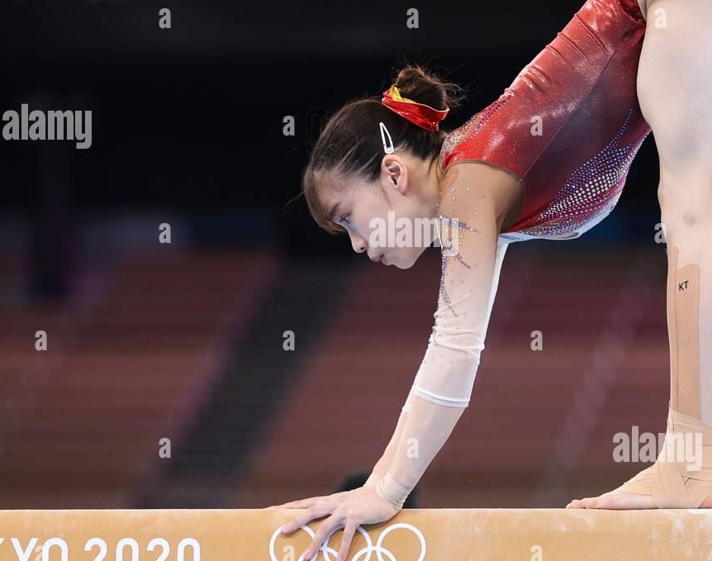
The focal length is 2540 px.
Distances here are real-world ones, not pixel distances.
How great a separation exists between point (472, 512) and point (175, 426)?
13436 millimetres

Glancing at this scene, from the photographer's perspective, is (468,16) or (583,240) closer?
(468,16)

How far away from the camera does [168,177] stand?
71.3 feet

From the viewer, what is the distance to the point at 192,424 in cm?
1839

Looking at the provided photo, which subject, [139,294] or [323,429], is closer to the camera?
[323,429]

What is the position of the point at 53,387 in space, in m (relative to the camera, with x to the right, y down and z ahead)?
(-2.29, 0.81, 19.29)

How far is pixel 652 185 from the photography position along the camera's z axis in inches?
814

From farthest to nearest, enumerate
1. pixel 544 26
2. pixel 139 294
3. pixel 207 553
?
pixel 139 294, pixel 544 26, pixel 207 553

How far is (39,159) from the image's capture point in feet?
70.2

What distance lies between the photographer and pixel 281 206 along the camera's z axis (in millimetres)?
21487

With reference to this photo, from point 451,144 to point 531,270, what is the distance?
54.5 feet

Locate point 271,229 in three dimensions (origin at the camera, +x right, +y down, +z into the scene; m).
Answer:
(-0.76, -0.46, 22.71)

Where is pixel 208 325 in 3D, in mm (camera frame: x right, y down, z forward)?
(-1200, 370, 20706)

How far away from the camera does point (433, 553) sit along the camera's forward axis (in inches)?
190

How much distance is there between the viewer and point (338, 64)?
19191 millimetres

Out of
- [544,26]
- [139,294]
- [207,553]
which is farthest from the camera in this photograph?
[139,294]

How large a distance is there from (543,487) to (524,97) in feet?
36.2

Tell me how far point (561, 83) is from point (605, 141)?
0.71 feet

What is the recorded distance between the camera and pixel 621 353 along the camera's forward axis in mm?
19149

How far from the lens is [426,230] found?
532 cm

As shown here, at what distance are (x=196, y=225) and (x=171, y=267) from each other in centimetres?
82

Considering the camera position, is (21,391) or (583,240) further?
(583,240)

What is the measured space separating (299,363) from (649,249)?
3594mm
